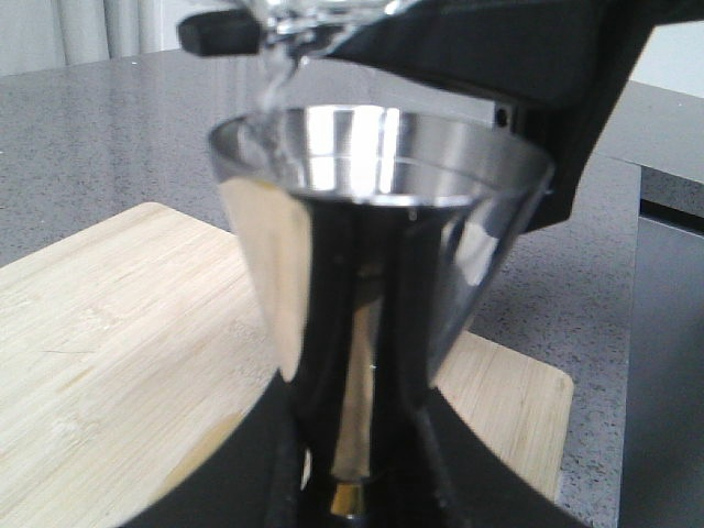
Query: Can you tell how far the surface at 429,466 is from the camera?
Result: 0.073 meters
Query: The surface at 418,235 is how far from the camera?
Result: 0.062 meters
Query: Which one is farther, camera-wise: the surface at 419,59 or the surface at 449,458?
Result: The surface at 419,59
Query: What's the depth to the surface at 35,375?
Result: 0.224 meters
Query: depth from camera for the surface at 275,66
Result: 0.093 meters
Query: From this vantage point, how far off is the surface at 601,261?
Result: 0.425 meters
